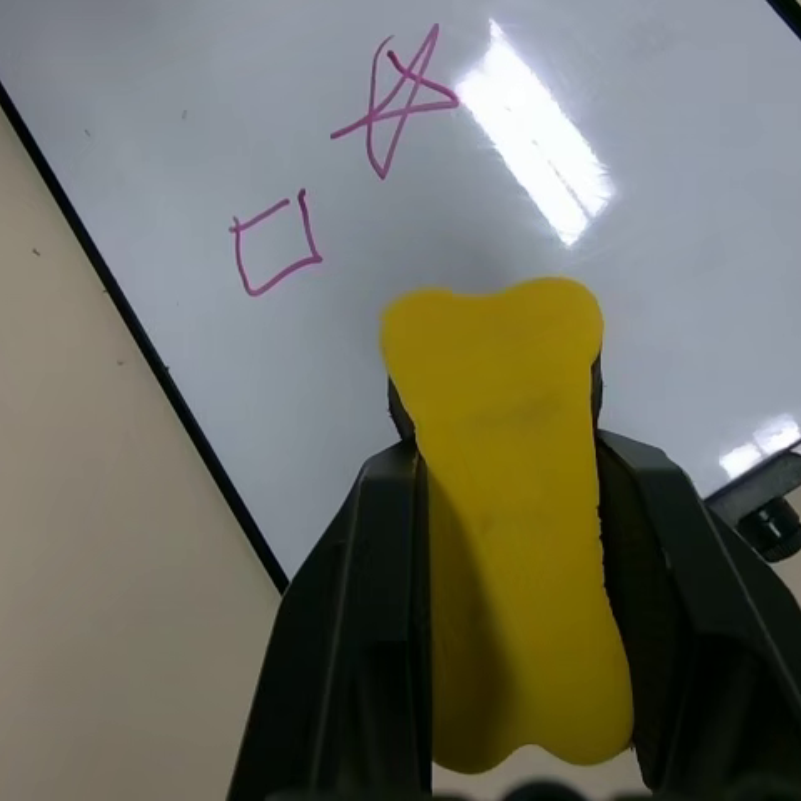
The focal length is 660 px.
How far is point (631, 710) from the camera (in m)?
0.075
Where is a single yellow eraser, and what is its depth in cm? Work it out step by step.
Location: (509, 518)
Edge pixels: (489, 295), (524, 745)
Span in pixels = √((524 - 489)² + (745 - 295)²) = 451 px
Physical span ≈ 5.7 cm
Distance = focal length · physical span / span in pixels = 660 · 5.7 / 451 = 8.3 cm
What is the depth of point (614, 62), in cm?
16.6
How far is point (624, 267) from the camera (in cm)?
16.5
